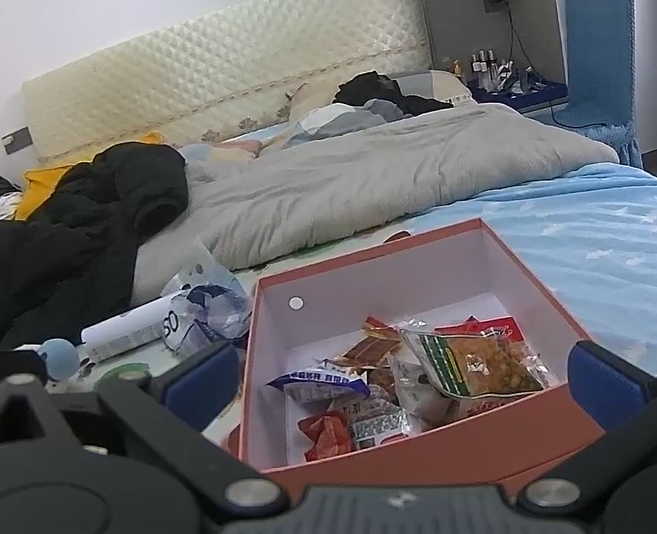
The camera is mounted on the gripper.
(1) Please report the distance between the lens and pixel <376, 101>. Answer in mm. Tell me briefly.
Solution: The z-distance from the camera to pixel <376, 101> is 1521 mm.
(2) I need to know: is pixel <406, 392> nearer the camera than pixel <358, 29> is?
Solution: yes
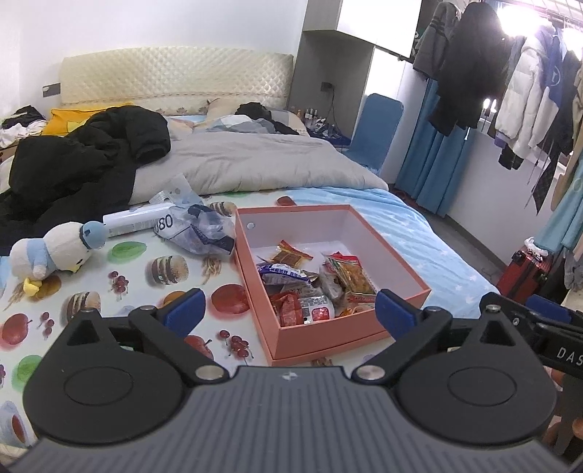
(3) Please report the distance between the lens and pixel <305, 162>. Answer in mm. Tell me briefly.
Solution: The z-distance from the camera to pixel <305, 162> is 1069 mm.
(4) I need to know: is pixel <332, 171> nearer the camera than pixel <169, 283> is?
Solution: no
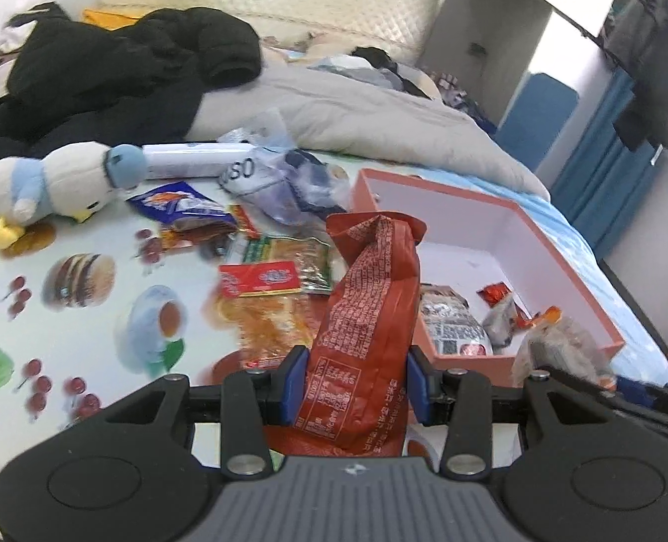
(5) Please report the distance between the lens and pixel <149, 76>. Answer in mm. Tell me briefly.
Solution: The z-distance from the camera to pixel <149, 76> is 599 mm.
